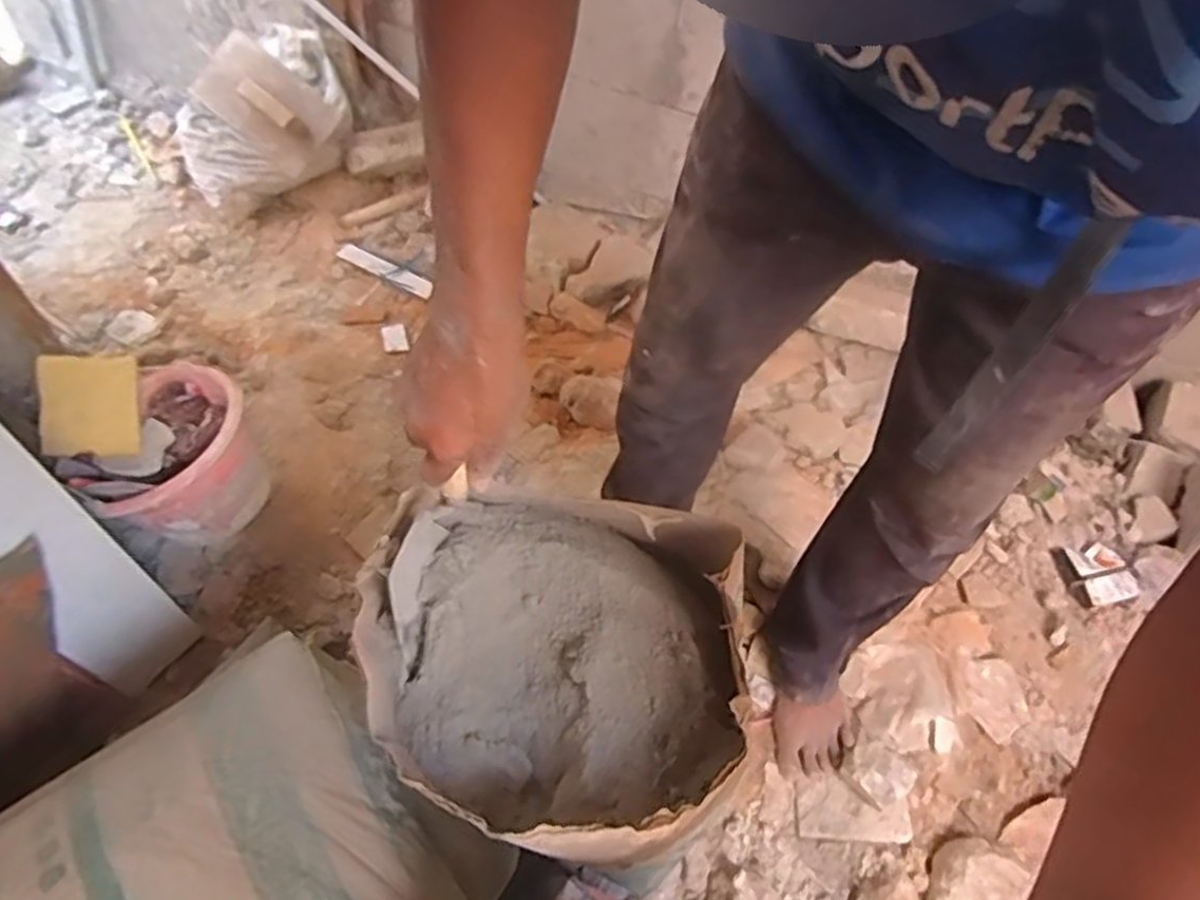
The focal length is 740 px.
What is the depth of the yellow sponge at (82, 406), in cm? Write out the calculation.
Edges: (38, 406), (139, 406)
Actual span ≈ 13.1 cm
Span in the image = 139 - 38 = 101 px
Depth = focal length × actual span / span in the image = 740 × 13.1 / 101 = 96.0 cm
